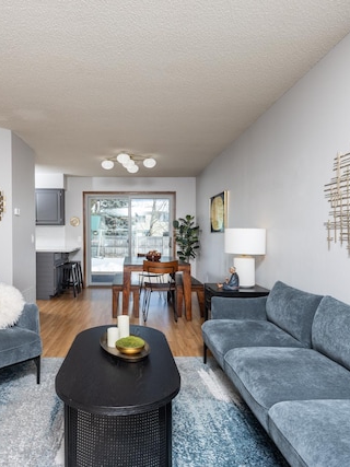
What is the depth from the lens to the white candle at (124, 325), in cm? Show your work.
Edges: (122, 314), (123, 337)
Physical span across the line of sight ~ 15.3 cm
Span in pixels = sqrt((123 - 122)**2 + (337 - 314)**2) = 23 px
Focal length ~ 330 px
Depth = focal length * physical span / span in pixels = 330 * 15.3 / 23 = 219.5 cm
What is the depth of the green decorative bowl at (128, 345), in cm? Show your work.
Edges: (115, 345), (145, 345)
Physical span across the line of sight ~ 18.4 cm
Span in pixels = 145 - 115 = 30 px
Depth = focal length * physical span / span in pixels = 330 * 18.4 / 30 = 202.4 cm
